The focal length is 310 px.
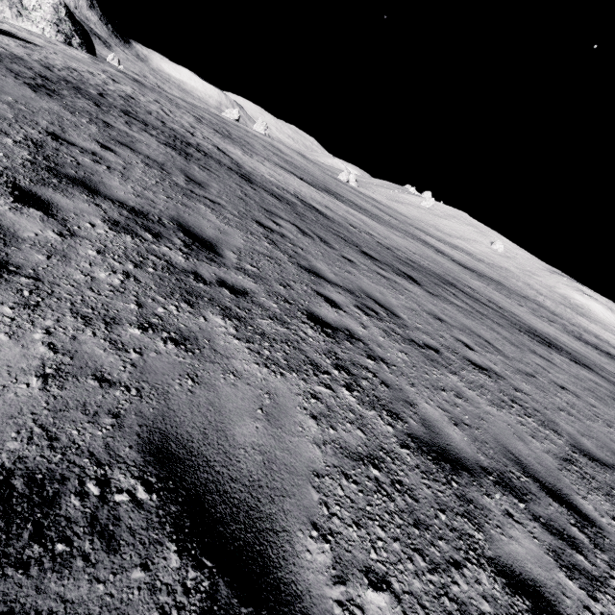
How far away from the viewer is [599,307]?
69188 millimetres

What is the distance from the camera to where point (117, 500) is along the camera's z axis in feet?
4.82

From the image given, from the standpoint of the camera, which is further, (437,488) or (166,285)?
(166,285)

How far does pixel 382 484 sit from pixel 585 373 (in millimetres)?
14777

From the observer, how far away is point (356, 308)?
5.82 metres

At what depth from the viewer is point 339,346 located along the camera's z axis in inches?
162

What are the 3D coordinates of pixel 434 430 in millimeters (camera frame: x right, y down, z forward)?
(1451, 1407, 3504)

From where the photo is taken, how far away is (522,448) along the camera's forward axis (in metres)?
4.25

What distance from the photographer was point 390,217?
50.1 m

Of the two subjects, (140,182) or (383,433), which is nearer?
(383,433)

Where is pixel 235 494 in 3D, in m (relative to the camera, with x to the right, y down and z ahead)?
(-0.41, 1.08, 1.77)

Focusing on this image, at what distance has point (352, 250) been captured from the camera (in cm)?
1088

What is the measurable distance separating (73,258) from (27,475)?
6.93ft

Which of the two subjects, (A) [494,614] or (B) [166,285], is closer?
(A) [494,614]

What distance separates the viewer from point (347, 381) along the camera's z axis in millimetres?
3461

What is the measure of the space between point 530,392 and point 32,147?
33.4 feet

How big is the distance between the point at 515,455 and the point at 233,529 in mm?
3972

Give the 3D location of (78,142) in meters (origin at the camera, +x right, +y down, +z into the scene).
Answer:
(-4.39, -3.16, 5.89)

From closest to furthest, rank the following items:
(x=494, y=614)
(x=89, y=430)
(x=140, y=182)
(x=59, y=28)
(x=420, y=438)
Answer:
1. (x=89, y=430)
2. (x=494, y=614)
3. (x=420, y=438)
4. (x=140, y=182)
5. (x=59, y=28)

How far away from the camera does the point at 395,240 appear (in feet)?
72.2

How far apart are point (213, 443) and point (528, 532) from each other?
299 cm

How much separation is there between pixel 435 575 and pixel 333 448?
0.98 m

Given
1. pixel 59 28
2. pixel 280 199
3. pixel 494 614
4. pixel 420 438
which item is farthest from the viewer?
pixel 59 28
